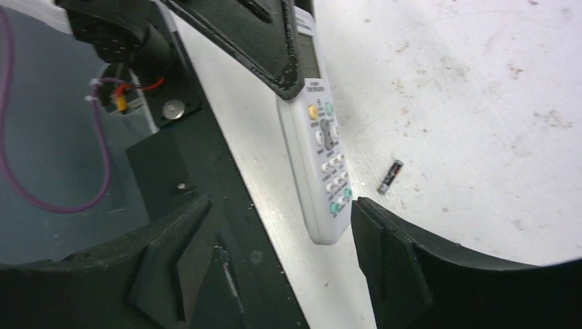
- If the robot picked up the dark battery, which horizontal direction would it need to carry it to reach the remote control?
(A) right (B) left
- (B)
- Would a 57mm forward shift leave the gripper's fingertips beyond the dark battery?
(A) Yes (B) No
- (B)
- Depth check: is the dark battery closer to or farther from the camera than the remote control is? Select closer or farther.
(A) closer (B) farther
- (B)
